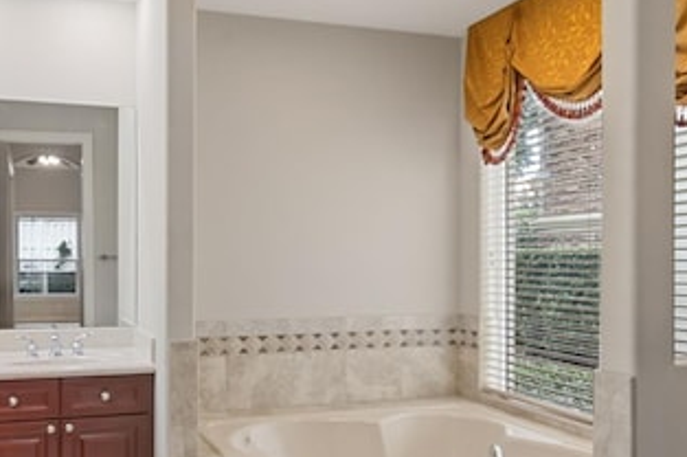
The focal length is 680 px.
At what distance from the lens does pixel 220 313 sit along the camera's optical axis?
309 centimetres

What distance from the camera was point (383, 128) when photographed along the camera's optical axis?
348 centimetres

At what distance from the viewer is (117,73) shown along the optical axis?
304cm

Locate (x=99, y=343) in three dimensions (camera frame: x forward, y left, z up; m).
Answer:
(2.92, 1.10, -0.52)

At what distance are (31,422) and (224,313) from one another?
1.03 metres

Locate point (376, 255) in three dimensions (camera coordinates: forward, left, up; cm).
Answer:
(343, -15, -14)

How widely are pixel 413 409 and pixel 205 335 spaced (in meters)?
1.04

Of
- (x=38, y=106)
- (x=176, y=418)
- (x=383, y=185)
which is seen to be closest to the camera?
(x=176, y=418)

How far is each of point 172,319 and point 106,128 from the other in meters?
1.18

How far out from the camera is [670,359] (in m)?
1.79

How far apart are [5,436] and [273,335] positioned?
1.29 metres

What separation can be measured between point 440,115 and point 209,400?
183cm

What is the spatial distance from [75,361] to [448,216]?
1.98 metres

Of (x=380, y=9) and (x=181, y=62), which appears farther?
(x=380, y=9)

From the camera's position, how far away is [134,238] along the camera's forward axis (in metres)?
2.97

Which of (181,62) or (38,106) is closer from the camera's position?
(181,62)

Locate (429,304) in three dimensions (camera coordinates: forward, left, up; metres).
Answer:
(3.52, -0.41, -0.39)

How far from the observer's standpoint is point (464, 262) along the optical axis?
358 cm

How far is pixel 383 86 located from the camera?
3.49 meters

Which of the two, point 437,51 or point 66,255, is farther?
point 437,51

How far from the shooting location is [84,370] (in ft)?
7.88

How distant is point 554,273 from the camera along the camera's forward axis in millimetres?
3137

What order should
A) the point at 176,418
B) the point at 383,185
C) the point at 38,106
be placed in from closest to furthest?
the point at 176,418, the point at 38,106, the point at 383,185
